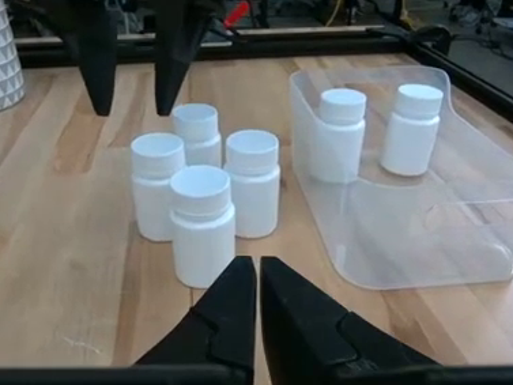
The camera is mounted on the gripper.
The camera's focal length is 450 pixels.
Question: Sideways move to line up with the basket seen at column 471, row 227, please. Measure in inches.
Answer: 5 inches to the right.

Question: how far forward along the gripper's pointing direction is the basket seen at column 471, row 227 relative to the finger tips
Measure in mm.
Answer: About 132 millimetres.

